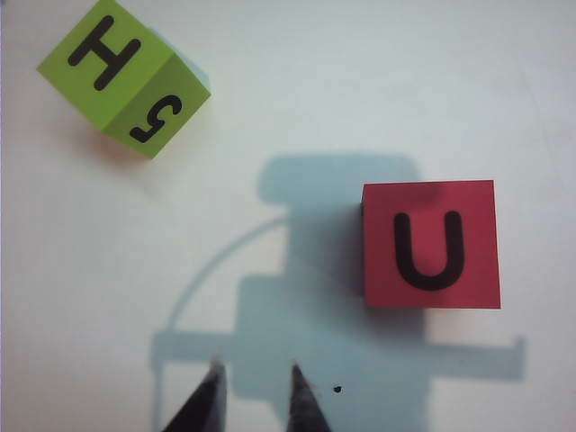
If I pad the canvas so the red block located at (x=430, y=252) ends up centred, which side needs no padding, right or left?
left
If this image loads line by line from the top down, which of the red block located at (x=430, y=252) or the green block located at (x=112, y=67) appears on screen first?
the green block
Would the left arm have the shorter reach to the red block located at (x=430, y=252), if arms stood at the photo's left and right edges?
no
